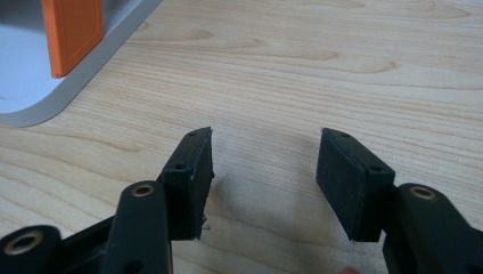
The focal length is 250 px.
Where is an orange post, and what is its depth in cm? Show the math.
Location: (73, 16)
Edges: (47, 39), (103, 35)
Apparent size = sqrt((103 - 47)**2 + (39 - 35)**2) = 56 px
Physical size ~ 3.1 cm
Distance = focal length * physical size / apparent size = 250 * 3.1 / 56 = 13.8 cm
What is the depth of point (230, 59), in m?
0.156
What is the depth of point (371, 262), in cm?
9.3
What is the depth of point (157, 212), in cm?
5.7
